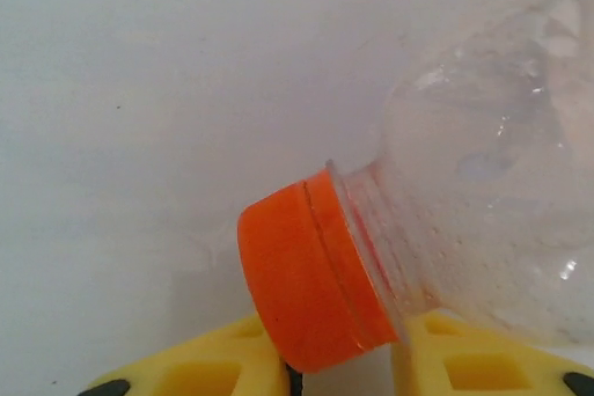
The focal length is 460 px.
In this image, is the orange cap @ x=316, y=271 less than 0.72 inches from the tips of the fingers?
No.
